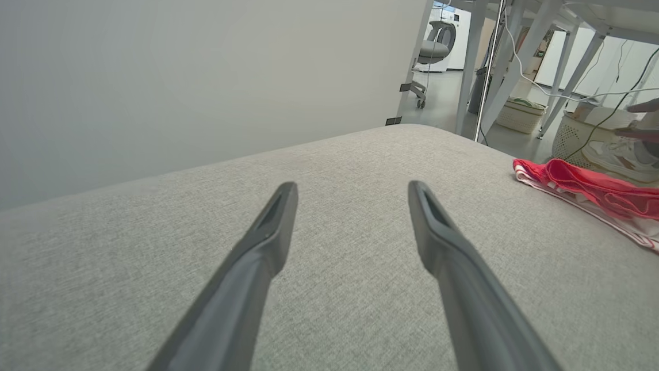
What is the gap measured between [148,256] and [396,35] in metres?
0.65

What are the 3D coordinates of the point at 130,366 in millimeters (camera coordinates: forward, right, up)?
(123, -86, -79)

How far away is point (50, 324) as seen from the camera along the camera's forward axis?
0.13m

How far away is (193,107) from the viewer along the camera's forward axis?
45.1 centimetres

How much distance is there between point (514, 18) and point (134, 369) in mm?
1545

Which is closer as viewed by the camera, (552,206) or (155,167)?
(552,206)

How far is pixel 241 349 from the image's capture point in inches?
2.54

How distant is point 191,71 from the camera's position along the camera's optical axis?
16.69 inches

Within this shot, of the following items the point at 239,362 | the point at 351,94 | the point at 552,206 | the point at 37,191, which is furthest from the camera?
the point at 351,94

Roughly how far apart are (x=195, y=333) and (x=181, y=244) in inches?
5.79

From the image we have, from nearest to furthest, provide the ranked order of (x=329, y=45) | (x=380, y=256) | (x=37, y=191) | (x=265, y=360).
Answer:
(x=265, y=360)
(x=380, y=256)
(x=37, y=191)
(x=329, y=45)

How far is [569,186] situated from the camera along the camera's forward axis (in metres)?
0.32

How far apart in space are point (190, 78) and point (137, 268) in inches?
13.87

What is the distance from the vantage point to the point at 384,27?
590mm

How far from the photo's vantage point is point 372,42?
592mm

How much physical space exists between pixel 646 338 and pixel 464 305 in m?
0.23

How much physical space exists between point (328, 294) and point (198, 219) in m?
0.11

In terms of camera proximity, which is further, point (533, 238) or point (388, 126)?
point (388, 126)

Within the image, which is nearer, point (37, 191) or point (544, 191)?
point (544, 191)

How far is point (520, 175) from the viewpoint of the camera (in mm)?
351

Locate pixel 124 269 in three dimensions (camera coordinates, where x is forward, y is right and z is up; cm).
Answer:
(16.6, -11.9, -4.9)

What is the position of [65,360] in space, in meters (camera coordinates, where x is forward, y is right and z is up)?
(0.121, -0.114, -0.076)

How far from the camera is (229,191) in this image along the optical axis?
0.821 feet
